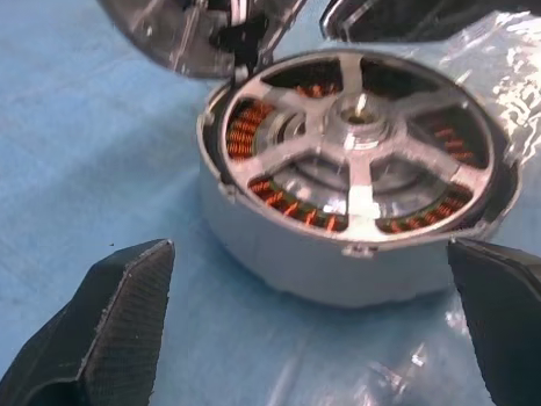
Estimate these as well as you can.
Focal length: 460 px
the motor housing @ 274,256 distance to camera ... 113 millimeters
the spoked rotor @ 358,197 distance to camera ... 118 millimeters
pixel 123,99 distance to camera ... 197 millimeters
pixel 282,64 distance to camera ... 153 millimeters
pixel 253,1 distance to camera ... 147 millimeters
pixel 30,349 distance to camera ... 64 millimeters
